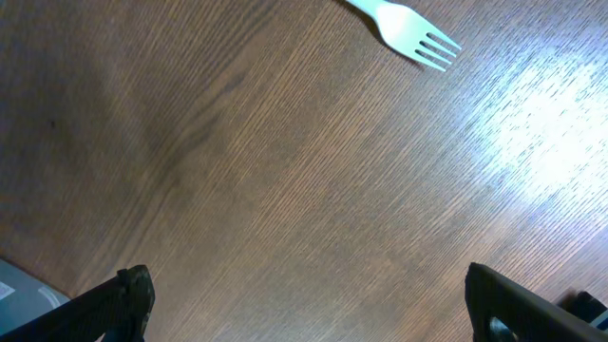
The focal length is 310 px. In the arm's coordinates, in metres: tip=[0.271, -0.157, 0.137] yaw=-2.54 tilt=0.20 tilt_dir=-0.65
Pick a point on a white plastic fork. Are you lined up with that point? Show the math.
White plastic fork: at (406, 29)
Going straight down, the gripper lands at: (314, 170)
Offset right in the picture ≈ 0.060 m
Offset up in the picture ≈ 0.098 m
Picture right, in the arm's axes = (cos(yaw), sin(yaw)) = (cos(-2.54), sin(-2.54)) = (-0.824, -0.566)
Picture up, in the arm's axes = (-sin(yaw), cos(yaw)) = (0.566, -0.824)
Move = offset right × picture right + offset up × picture up = 0.060 × (-0.824, -0.566) + 0.098 × (0.566, -0.824) = (0.006, -0.115) m
New position = tip + move = (0.271, -0.157) + (0.006, -0.115) = (0.277, -0.272) m
Length of the move = √(0.006² + (-0.115)²) = 0.115 m
Lined up (within 0.02 m)? 0.115 ≥ 0.02, so no
